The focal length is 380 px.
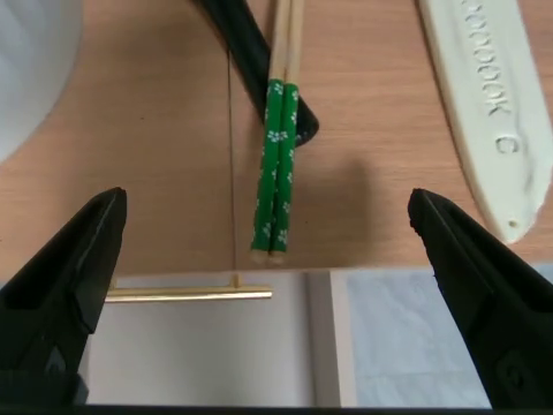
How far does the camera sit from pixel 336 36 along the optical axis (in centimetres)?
20.1

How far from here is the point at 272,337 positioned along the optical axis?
567 millimetres

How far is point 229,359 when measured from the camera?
55.2cm

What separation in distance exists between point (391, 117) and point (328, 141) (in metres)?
0.034

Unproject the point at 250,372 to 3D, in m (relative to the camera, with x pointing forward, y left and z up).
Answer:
(0.552, 0.039, -0.242)

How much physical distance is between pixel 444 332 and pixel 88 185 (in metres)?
0.996

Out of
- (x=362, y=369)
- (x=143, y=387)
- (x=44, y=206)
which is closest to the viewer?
(x=44, y=206)

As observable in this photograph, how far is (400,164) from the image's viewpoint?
0.191m

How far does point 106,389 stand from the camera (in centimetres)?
51.7

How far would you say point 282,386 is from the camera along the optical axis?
55.3cm

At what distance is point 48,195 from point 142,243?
1.92 inches

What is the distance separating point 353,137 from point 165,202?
9.8 centimetres

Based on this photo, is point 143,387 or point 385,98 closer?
point 385,98

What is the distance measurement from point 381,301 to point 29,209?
91.5 cm

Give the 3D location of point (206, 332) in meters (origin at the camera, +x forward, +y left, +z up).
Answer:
(0.555, 0.104, -0.186)

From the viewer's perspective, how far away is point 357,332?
936 mm

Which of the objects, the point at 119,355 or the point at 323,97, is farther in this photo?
the point at 119,355

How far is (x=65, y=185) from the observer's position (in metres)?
0.166

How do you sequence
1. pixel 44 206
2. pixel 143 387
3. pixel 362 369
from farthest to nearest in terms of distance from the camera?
pixel 362 369
pixel 143 387
pixel 44 206

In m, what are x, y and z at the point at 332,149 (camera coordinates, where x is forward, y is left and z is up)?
(0.192, -0.027, 0.029)

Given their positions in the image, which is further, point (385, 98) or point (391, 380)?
point (391, 380)

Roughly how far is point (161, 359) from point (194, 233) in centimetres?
44.2

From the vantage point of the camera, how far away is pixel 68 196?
167 mm
